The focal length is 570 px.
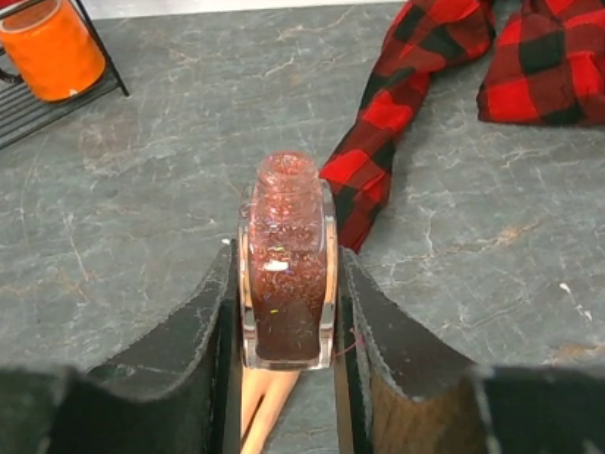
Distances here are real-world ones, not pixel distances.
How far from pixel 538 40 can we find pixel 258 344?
1.507 feet

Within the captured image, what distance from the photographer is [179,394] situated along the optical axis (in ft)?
0.219

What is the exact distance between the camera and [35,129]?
614mm

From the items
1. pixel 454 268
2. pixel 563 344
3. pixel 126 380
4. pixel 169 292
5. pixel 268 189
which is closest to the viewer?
pixel 126 380

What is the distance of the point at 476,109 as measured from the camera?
1.741 feet

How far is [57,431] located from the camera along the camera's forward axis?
0.039 meters

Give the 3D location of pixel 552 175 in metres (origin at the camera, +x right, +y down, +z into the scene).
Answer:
(0.208, -0.043, 0.472)

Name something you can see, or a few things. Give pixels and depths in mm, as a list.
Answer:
- upright glittery polish bottle (289,218): 112 mm

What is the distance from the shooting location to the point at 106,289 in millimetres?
480

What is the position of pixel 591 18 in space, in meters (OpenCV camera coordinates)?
(0.252, -0.182, 0.485)

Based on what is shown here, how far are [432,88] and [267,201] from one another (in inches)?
18.97

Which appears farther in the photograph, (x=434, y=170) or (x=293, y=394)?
(x=434, y=170)

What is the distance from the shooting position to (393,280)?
440 millimetres

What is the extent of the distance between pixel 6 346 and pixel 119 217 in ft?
0.457

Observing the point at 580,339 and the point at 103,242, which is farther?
the point at 103,242

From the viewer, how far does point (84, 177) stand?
564mm

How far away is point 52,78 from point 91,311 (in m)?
0.282

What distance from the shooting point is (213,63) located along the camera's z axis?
642mm
